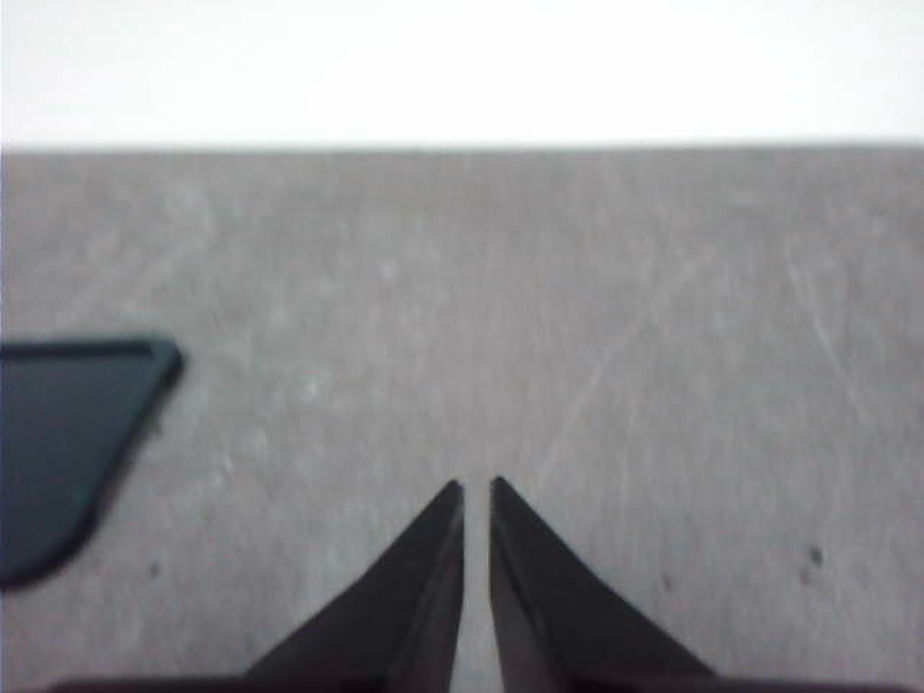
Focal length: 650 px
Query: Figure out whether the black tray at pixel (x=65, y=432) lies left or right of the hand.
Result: From what I can see, left.
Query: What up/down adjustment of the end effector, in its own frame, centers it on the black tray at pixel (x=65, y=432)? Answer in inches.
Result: Move the gripper 3.1 inches down.
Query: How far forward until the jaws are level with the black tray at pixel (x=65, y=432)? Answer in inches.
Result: 6.8 inches more.
